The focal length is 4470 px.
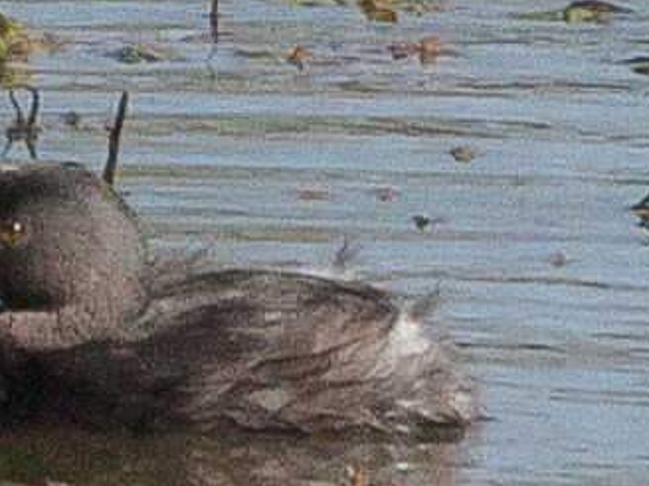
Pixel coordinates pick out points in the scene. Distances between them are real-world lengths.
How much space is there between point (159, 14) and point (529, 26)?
4.57ft

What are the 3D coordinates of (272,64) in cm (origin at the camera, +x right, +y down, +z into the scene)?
(-19, -64, 1602)

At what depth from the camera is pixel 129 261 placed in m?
12.1

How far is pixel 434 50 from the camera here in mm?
16197

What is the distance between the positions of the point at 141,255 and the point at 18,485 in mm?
1038

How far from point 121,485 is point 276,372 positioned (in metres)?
0.71

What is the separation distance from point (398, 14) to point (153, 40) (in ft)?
3.50

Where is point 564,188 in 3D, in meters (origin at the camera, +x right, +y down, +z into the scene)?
(0.76, -0.17, 14.22)

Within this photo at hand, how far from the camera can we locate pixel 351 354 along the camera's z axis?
11.9 metres

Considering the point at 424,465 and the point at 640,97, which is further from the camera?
the point at 640,97

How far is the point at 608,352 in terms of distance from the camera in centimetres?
1231

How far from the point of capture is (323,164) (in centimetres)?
1445

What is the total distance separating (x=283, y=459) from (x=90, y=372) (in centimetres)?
59

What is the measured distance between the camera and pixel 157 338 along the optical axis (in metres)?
12.0

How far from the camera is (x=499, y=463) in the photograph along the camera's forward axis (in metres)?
11.3

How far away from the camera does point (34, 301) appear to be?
39.9ft

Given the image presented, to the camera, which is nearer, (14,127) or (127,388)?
(127,388)

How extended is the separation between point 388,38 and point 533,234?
309cm

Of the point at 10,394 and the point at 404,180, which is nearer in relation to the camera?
the point at 10,394

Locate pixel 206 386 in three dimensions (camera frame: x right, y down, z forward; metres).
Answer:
(-0.31, 0.38, 11.83)

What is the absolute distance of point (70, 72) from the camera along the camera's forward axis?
52.2 ft
